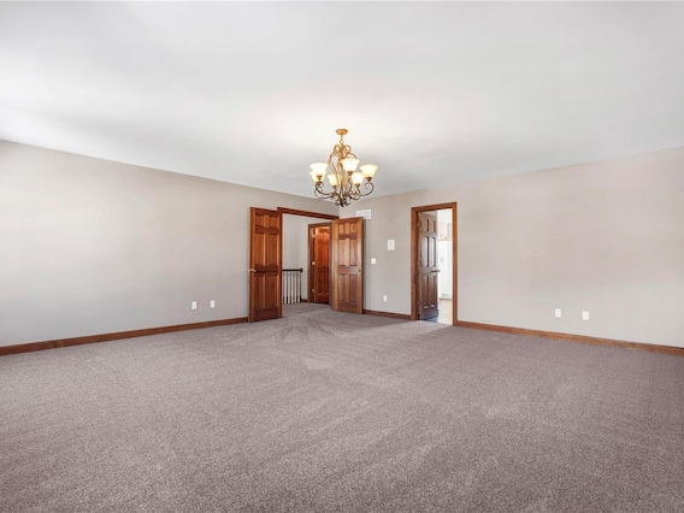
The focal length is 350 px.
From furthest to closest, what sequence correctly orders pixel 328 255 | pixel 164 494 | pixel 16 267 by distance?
pixel 328 255
pixel 16 267
pixel 164 494

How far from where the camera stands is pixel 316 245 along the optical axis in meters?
9.71

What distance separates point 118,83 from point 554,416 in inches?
164

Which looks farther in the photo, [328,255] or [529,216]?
[328,255]

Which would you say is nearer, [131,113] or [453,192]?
[131,113]

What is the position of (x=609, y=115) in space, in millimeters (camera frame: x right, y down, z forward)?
(2539, -1346, 3431)

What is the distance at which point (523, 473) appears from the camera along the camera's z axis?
6.20 feet

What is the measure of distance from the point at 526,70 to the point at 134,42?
2.72 m

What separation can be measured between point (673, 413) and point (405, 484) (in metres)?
2.29

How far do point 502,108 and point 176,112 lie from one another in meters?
3.03

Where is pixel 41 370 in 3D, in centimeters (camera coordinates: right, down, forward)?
(-308, 116, 346)

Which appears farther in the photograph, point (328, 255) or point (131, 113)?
point (328, 255)

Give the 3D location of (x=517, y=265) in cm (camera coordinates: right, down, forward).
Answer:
(273, 14, 560)

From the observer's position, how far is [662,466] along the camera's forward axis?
6.50 ft

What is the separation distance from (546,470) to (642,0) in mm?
2608

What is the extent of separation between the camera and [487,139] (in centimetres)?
403

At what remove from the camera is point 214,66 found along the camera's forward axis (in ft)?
8.20

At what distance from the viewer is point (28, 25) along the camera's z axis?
2.04m

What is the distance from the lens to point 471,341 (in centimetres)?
499

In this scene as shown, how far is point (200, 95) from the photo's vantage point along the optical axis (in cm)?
292

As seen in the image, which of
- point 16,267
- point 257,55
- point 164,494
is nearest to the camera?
point 164,494

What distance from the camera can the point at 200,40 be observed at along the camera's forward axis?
2.20 meters

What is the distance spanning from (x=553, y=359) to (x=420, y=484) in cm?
305
